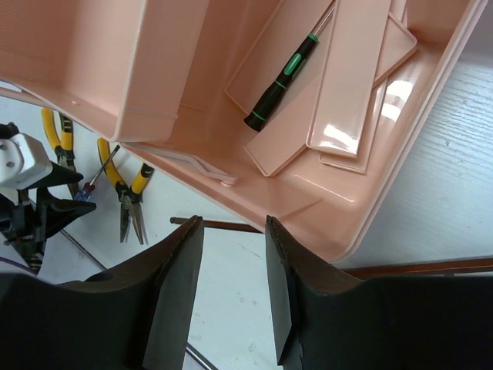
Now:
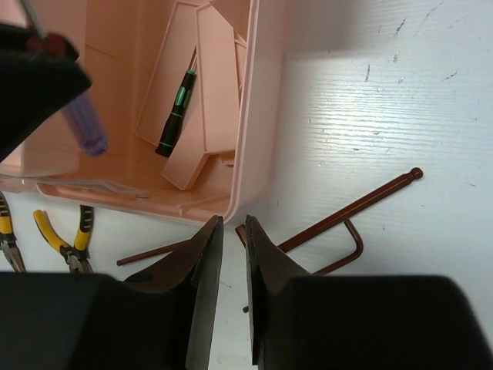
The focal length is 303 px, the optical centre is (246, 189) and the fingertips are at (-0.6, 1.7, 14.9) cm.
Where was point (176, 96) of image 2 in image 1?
[286, 63]
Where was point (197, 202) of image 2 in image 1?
[288, 213]
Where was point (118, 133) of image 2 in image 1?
[207, 87]
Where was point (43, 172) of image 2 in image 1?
[136, 139]
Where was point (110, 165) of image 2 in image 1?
[187, 119]
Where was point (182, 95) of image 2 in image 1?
[294, 64]
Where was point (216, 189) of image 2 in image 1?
[303, 186]
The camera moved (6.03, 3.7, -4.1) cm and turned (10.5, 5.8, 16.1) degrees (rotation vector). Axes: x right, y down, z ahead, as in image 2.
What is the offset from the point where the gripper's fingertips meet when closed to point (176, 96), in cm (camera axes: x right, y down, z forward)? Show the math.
Same point in image 1: (286, 63)
Lens distortion: small
Without the rotation = (286, 63) rotated by (-10.5, -5.8, -16.1) degrees = (227, 122)
Parallax in x = 227 - 176 = 51 px
Pixels from centre = 227 - 246 = -19 px
Depth = (focal length × move right - pixels from centre × move ahead) / parallax = (303 × 6.03 - (-19) × (-4.1)) / 51 = (1827.09 - 77.9) / 51 = 1749.19 / 51 = 34.3 cm
Right of the camera ≈ -8.1 cm
Down from the camera ≈ -10.6 cm
From the fingertips = (right, down, depth) - fingertips = (-8.1, -10.6, 34.3) - (-0.6, 1.7, 14.9) = (-7.5, -12.3, 19.4) cm
Between the fingers? no
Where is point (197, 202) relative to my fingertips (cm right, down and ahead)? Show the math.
Same point in image 1: (288, 213)
Lens distortion: small
Without the rotation = (288, 213) rotated by (-10.5, -5.8, -16.1) degrees = (271, 260)
Parallax in x = 271 - 197 = 74 px
Pixels from centre = 271 - 246 = 25 px
Depth = (focal length × move right - pixels from centre × move ahead) / parallax = (303 × 6.03 - 25 × (-4.1)) / 74 = (1827.09 - (-102.5)) / 74 = 1929.59 / 74 = 26.1 cm
Right of the camera = (x - centre x) × depth / focal length = (197 - 246) × 26.1 / 303 = -4.2 cm
Down from the camera = (y - centre y) × depth / focal length = (202 - 189) × 26.1 / 303 = 1.1 cm
From the fingertips = (right, down, depth) - fingertips = (-4.2, 1.1, 26.1) - (-0.6, 1.7, 14.9) = (-3.6, -0.6, 11.2) cm
Between the fingers? no
